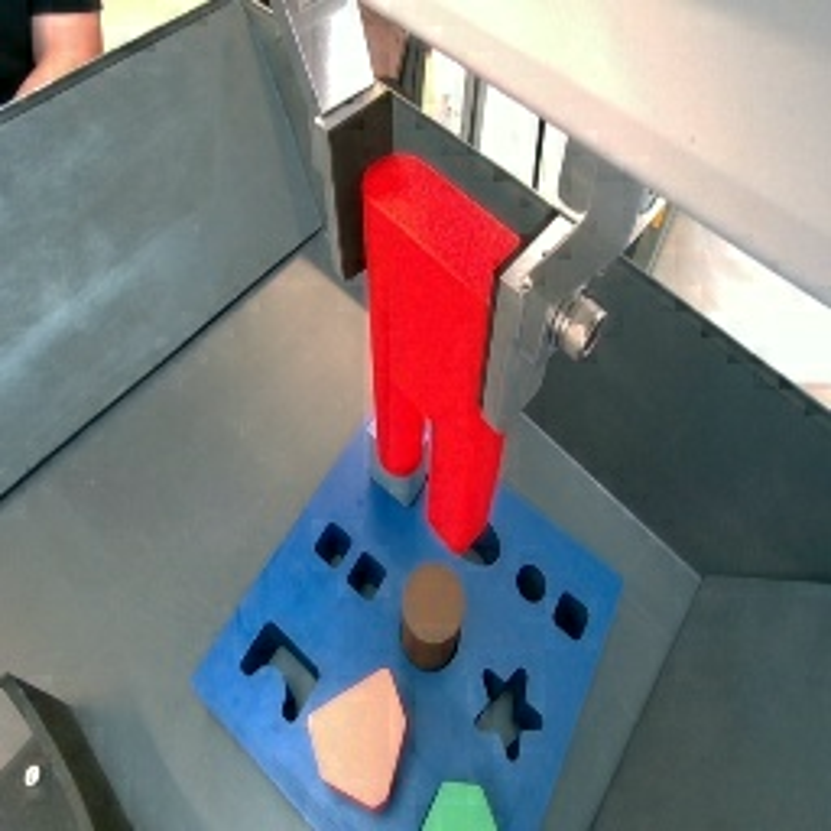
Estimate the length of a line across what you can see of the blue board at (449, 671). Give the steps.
Physical size ≈ 24.3 cm
Edge pixels: (244, 597), (577, 718)
Size in the image = sqrt((577 - 244)^2 + (718 - 597)^2) = 354 px
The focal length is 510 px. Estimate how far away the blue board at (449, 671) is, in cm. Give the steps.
Depth = focal length * physical size / size in the image = 510 * 24.3 / 354 = 35.0 cm
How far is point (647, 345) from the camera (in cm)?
40.4
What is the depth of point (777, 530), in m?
0.385
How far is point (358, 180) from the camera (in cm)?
13.9
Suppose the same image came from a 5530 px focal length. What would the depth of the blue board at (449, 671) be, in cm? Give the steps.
Depth = focal length * physical size / size in the image = 5530 * 24.3 / 354 = 379.6 cm
